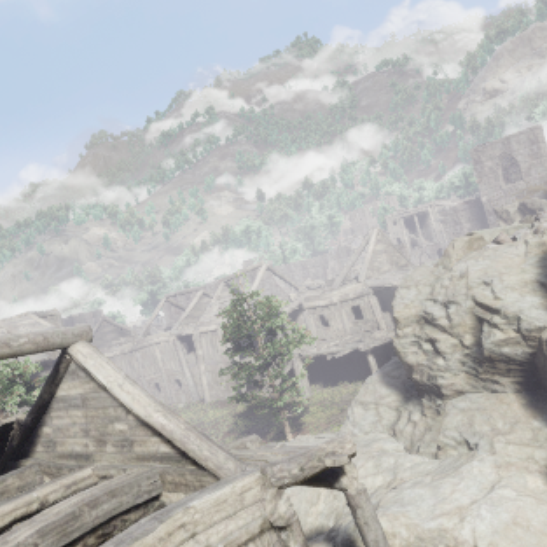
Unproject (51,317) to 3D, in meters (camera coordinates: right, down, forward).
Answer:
(-15.30, 3.12, 37.43)

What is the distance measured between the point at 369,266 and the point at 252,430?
12455 mm

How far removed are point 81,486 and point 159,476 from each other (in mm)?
2192

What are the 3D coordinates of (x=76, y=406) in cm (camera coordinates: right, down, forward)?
(-417, 282, 1140)

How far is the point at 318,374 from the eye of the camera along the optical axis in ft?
117

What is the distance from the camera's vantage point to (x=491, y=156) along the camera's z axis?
5343 centimetres

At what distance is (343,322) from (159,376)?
17376 millimetres

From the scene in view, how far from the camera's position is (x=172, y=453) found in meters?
9.46

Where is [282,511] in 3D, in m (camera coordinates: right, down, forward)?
(0.11, 3.57, 8.22)

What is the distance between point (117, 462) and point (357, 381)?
24617 millimetres

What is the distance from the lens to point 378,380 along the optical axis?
20538 mm

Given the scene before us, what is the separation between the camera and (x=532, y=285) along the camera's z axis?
49.3ft

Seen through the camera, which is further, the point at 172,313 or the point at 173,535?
the point at 172,313

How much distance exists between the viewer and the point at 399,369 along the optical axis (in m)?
20.5

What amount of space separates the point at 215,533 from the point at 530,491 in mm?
8520

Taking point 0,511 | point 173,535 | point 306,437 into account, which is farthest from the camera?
point 306,437

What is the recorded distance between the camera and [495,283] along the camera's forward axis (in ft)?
50.9

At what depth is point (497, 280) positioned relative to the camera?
1564 centimetres

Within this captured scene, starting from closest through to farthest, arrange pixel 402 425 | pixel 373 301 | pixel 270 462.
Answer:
pixel 270 462 → pixel 402 425 → pixel 373 301

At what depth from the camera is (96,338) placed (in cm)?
5382

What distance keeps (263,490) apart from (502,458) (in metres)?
8.20

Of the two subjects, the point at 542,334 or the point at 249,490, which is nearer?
the point at 249,490

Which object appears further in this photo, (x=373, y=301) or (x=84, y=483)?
(x=373, y=301)
